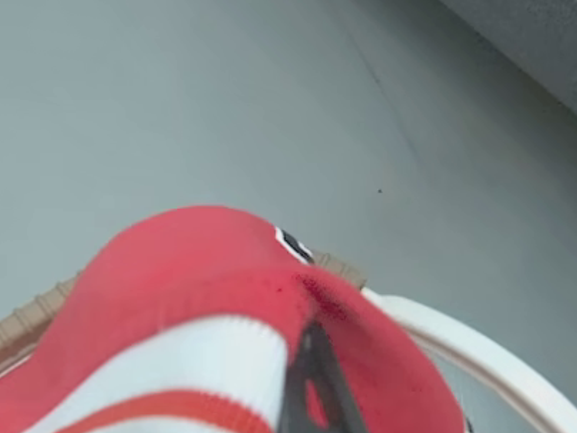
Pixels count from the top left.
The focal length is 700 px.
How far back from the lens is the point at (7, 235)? Roughly 364 mm.
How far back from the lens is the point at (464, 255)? Roughly 402 mm.
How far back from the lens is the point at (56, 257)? Roughly 362 mm.
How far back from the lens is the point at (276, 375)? Roughly 83 mm.
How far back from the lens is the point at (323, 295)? Roughly 103 mm.
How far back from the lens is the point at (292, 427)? Roughly 76 mm.
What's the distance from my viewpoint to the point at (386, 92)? Roughly 449 mm from the viewpoint.
